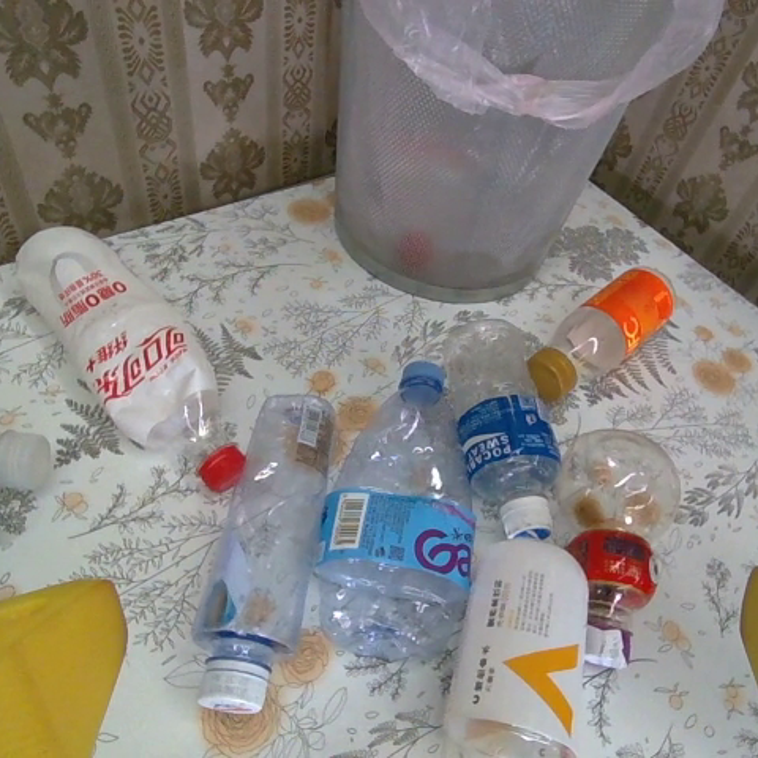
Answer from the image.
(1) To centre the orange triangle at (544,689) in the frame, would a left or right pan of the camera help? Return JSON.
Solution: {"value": "right"}
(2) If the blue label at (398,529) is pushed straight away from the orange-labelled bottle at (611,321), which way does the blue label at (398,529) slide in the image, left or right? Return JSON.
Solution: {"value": "left"}
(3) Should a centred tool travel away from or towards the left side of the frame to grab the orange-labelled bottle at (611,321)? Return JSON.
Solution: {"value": "away from"}
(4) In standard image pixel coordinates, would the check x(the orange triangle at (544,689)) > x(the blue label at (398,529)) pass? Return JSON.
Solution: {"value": "yes"}
